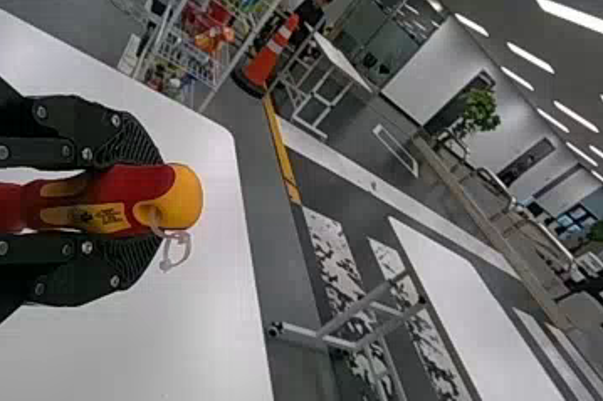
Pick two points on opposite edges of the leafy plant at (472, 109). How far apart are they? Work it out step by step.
Real span: about 77.5 cm
Endpoints: (468, 92), (477, 131)
Apparent span = sqrt((477 - 468)^2 + (131 - 92)^2) = 40 px
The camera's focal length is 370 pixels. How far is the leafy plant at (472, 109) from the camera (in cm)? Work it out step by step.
Depth = focal length * real span / apparent span = 370 * 77.5 / 40 = 716.9 cm
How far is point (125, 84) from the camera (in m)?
0.833
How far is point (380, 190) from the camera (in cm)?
406.9
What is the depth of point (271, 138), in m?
3.156
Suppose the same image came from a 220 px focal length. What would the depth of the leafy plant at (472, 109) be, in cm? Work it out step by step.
Depth = focal length * real span / apparent span = 220 * 77.5 / 40 = 426.2 cm
